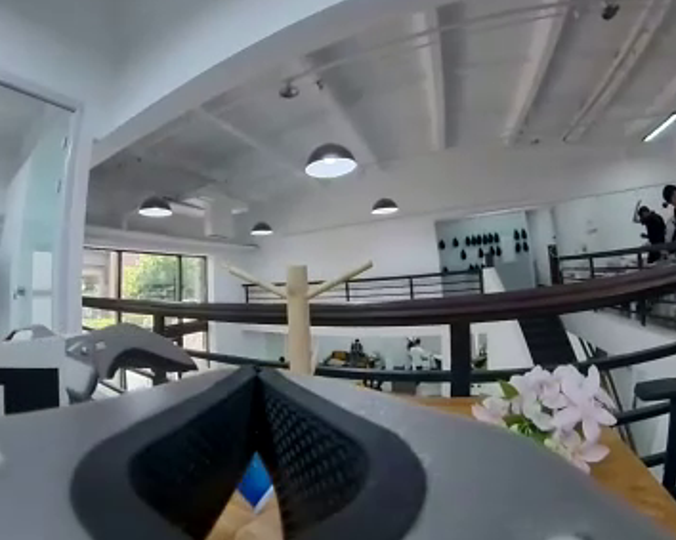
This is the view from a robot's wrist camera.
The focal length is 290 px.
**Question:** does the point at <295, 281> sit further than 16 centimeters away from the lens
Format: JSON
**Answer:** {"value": true}

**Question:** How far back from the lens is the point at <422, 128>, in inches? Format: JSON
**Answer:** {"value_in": 194.6}

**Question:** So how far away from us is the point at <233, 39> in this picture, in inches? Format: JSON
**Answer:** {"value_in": 41.3}

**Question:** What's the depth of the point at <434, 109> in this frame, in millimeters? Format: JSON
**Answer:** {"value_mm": 4324}

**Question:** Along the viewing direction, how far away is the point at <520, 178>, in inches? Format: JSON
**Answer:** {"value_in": 225.8}

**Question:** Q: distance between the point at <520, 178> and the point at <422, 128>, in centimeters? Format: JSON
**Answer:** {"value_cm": 253.7}

